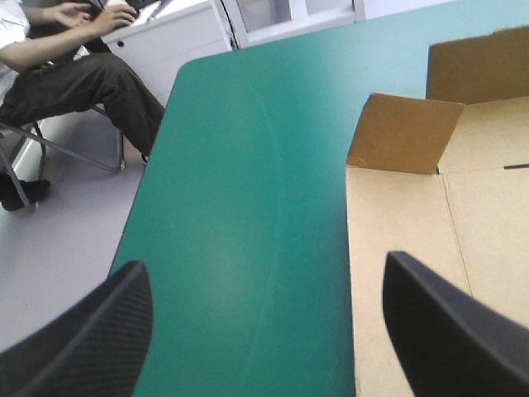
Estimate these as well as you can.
> Camera distance of the box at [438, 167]?
42.6 cm.
> Sideways distance, fingertips to the box?
Right: 18.5 cm.
